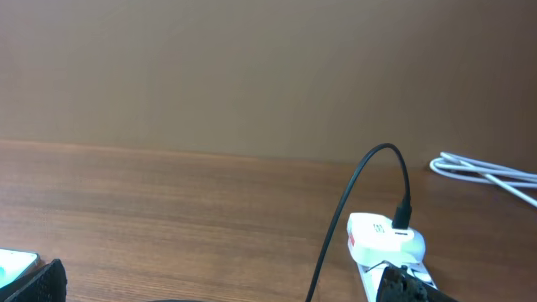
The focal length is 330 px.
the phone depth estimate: 0.35 m
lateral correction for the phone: left
